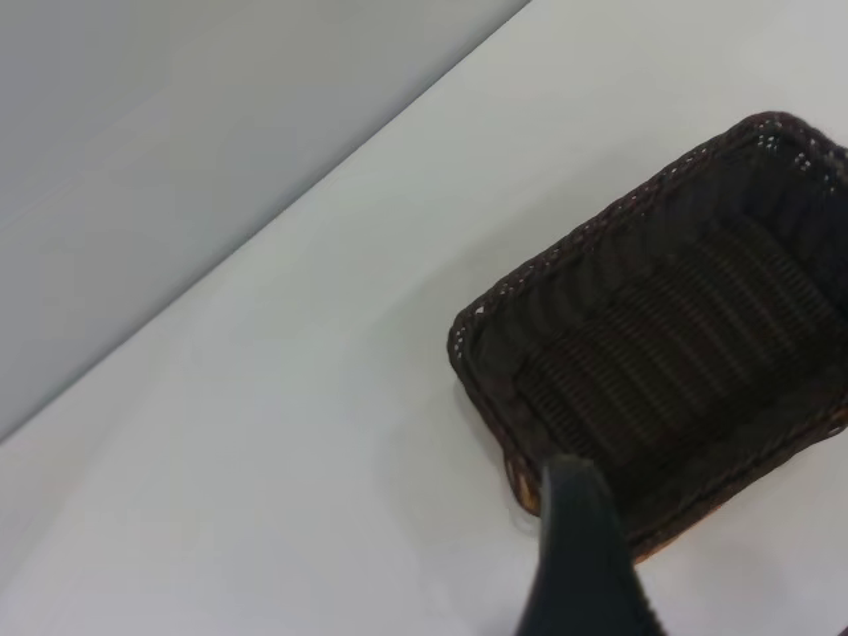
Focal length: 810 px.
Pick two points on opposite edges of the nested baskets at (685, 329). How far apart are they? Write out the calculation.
Physical span ≈ 20.3 cm
Edge pixels: (606, 208), (775, 466)
Span in pixels = √((775 - 606)² + (466 - 208)²) = 308 px
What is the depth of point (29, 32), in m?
0.54
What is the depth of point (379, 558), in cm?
65.8
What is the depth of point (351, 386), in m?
0.71
